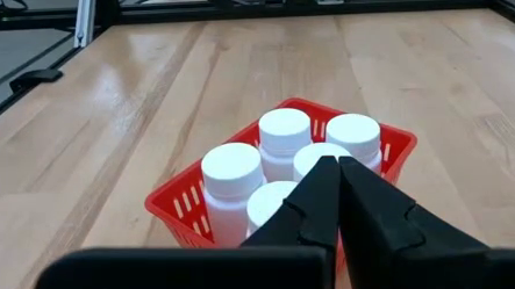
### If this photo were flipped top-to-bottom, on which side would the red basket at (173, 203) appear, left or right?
left

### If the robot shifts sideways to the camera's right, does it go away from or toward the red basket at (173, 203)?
away from

